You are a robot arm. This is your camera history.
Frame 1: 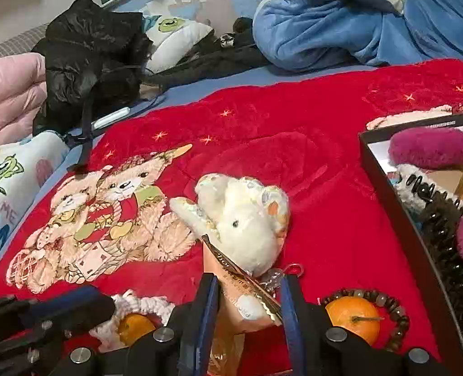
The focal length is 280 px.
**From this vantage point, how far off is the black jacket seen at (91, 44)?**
846 mm

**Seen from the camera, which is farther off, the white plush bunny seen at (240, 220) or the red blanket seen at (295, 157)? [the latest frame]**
The red blanket

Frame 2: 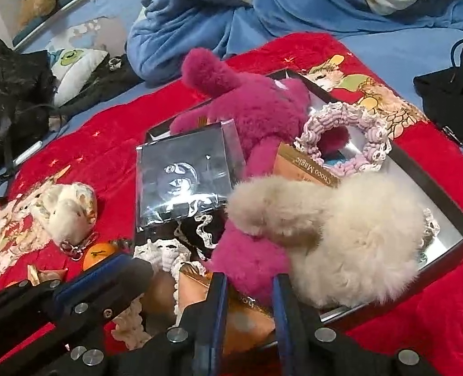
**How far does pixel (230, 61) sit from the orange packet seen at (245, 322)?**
595 mm

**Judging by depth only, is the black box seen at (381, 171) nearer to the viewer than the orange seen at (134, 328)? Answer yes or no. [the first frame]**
No

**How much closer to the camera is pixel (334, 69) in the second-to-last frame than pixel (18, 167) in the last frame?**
161 mm

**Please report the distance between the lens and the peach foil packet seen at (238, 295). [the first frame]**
122 mm

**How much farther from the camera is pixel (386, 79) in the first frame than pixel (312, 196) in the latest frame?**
328 mm

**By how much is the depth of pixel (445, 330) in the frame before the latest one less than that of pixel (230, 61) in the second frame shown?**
485 mm

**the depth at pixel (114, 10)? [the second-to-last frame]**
1083 mm

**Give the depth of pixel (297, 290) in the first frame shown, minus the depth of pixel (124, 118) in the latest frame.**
-479 mm

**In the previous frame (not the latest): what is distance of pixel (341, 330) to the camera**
76 mm

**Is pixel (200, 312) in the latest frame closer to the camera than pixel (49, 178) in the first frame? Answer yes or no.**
Yes

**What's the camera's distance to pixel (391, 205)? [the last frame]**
102 mm

